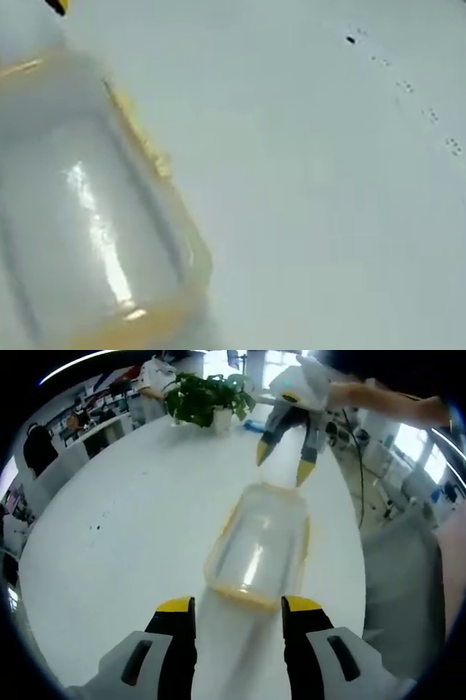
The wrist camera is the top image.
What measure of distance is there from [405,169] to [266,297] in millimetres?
183

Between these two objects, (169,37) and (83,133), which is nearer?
(83,133)

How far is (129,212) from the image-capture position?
9.03 inches

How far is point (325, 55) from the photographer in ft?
1.191

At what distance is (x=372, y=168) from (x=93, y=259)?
236 mm

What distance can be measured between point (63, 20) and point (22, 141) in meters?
0.174

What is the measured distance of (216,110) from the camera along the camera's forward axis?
29.0 cm

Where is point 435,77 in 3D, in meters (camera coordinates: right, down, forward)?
(0.278, -0.136, 0.403)

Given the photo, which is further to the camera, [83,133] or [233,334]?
[83,133]

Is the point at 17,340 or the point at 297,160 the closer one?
the point at 17,340

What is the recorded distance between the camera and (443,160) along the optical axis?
320 millimetres

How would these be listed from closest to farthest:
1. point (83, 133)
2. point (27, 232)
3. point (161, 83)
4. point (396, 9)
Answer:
1. point (27, 232)
2. point (83, 133)
3. point (161, 83)
4. point (396, 9)

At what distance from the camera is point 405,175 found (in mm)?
296

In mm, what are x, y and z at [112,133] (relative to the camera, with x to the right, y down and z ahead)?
(-93, -34, 261)

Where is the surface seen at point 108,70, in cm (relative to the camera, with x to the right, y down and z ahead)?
(-10.9, -9.9, 29.7)

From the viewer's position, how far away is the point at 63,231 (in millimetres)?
213

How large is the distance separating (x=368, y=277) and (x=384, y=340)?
4.8 centimetres

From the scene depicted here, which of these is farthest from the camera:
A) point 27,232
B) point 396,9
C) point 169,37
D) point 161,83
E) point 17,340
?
point 396,9

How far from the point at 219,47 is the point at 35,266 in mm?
262

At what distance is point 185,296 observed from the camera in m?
0.207

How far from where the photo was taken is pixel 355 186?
0.905ft

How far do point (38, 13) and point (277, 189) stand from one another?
335mm

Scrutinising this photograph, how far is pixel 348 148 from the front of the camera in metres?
0.296
